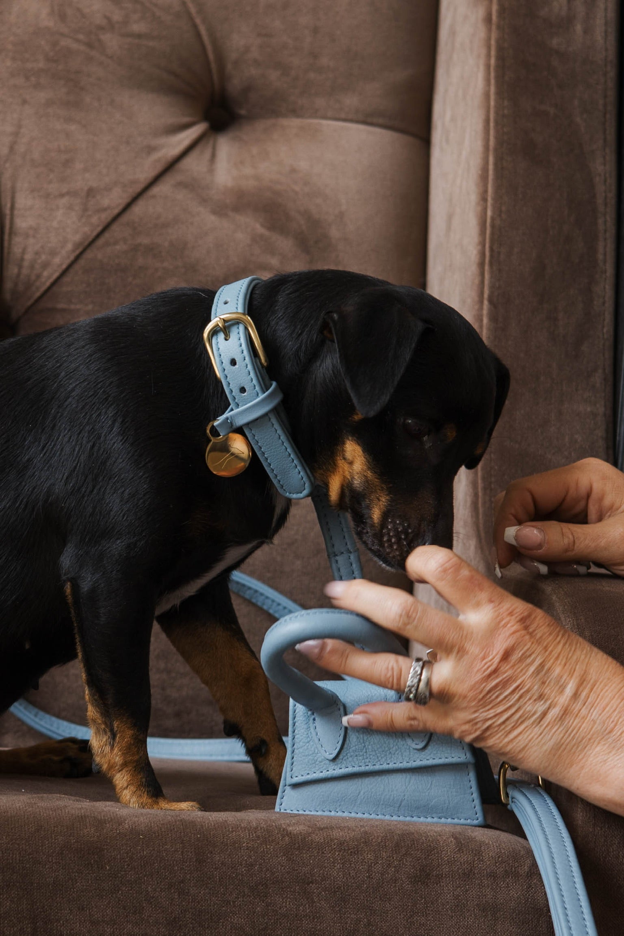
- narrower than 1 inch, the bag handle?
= no
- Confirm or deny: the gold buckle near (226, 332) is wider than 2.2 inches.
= no
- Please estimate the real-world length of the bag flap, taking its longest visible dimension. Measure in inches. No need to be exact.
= 3
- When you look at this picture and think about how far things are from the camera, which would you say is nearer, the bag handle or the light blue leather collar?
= bag handle
